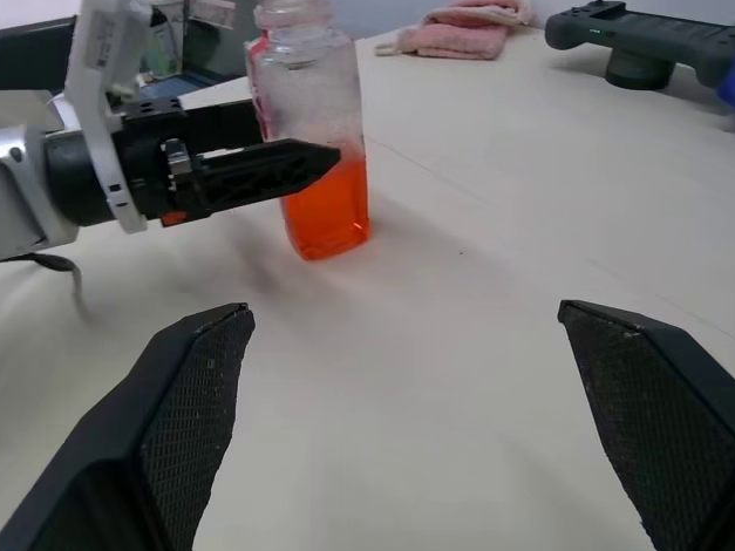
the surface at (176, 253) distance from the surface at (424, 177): 19.7 cm.
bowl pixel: Can't see any bowl.
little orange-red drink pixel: (328, 209)
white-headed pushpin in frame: No.
